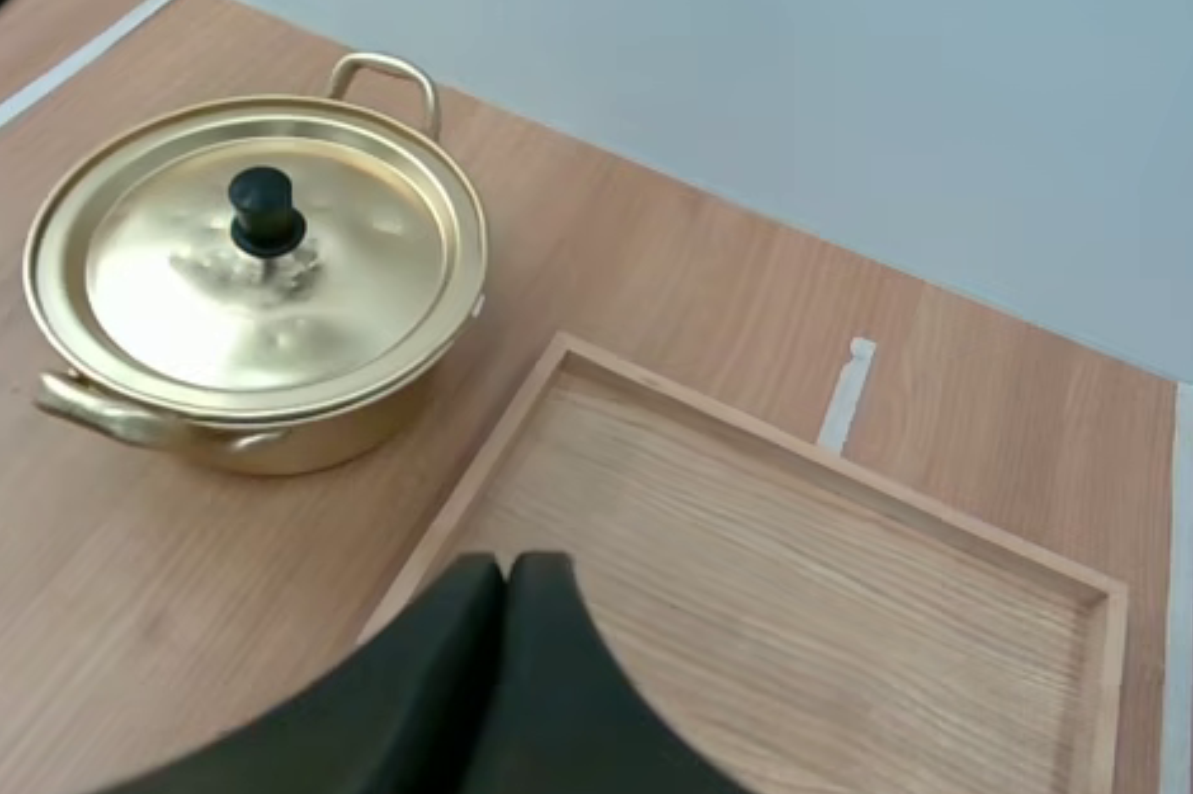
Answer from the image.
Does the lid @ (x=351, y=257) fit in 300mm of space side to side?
yes

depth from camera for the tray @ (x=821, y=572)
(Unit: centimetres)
Somewhere near 39.6cm.

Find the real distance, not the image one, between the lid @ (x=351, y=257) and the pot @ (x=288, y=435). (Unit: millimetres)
Just about 72mm.

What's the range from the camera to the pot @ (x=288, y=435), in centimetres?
Maybe 34.8cm.

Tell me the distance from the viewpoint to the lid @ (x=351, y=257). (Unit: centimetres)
It's 37.6cm away.

